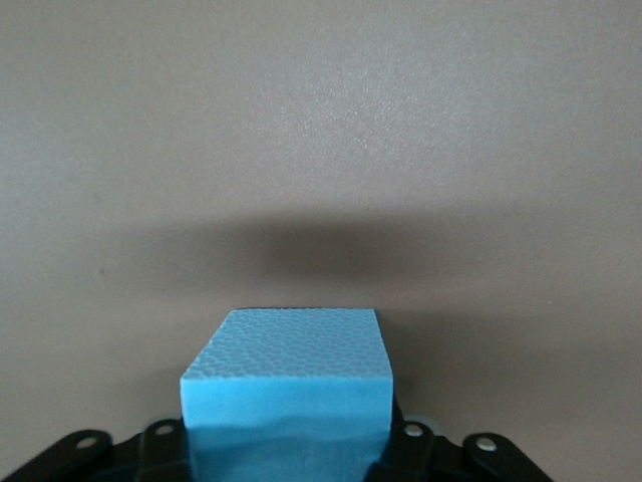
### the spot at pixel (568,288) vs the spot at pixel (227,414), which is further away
spot at pixel (568,288)

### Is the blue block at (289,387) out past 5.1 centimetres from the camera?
Yep.

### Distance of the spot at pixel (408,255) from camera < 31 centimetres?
Yep.

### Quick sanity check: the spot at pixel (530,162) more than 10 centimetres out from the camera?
Yep.

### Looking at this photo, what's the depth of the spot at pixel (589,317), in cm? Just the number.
15.2

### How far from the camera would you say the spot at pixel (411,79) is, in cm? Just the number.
13.9

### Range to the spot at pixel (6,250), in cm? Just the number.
16.2

